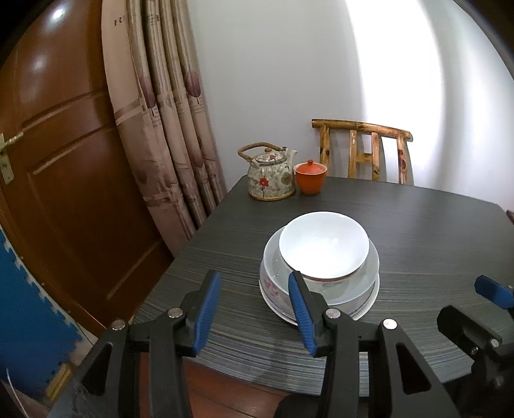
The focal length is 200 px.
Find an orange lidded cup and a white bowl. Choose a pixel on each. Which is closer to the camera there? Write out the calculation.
Orange lidded cup: at (310, 177), depth: about 46.3 cm
White bowl: at (323, 246), depth: about 22.1 cm
Depths: 22.1 < 46.3
Closer to the camera: white bowl
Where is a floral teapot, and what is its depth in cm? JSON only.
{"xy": [271, 177], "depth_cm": 47.3}
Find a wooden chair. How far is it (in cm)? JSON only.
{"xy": [364, 159], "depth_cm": 62.1}
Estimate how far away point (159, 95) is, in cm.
57.0
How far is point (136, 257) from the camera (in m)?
0.80
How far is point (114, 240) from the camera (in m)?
0.68
